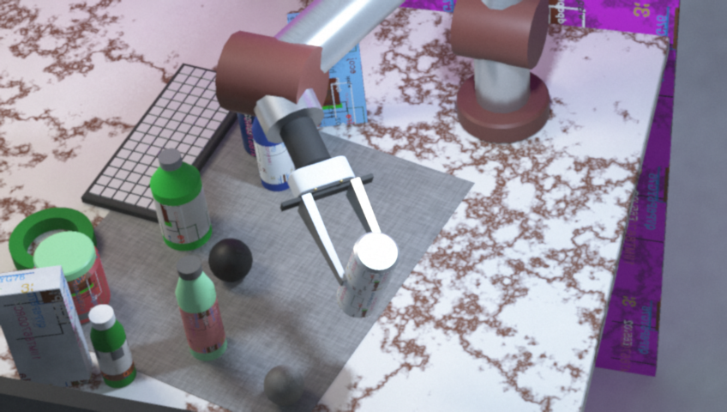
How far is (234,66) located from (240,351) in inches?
14.41

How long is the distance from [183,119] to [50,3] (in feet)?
1.306

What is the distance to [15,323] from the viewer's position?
77.64 inches

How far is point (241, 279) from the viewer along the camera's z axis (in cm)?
214.8

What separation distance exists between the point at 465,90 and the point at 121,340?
0.644 metres

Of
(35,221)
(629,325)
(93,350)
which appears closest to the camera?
(93,350)

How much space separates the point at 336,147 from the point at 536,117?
0.936 ft

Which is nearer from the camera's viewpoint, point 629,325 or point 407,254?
point 407,254

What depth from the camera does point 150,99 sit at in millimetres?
2438

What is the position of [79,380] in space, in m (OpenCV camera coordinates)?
(-0.357, 0.219, 2.058)

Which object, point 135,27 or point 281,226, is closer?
point 281,226

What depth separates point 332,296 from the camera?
6.991 ft

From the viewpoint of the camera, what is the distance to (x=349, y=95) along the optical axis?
7.613 ft

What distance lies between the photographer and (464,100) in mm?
2323

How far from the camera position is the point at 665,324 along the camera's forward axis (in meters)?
3.089

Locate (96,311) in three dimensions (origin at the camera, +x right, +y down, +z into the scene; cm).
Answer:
(-32.4, 12.7, 198.9)

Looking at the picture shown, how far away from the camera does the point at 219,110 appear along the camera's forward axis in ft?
7.807

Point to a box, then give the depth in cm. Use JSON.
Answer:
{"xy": [44, 328], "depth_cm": 198.3}
